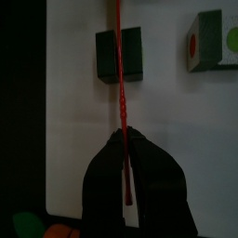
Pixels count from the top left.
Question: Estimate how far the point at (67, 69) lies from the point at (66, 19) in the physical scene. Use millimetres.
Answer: Best guess: 50 mm.

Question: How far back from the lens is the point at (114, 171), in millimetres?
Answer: Somewhere near 78 mm.

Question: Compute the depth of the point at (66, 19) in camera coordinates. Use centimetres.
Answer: Estimated at 19.3 cm.

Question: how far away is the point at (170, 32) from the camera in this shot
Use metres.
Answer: Roughly 0.172 m from the viewpoint.

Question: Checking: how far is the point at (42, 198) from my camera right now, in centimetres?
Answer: The depth is 20.6 cm.

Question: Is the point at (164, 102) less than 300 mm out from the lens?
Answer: Yep.

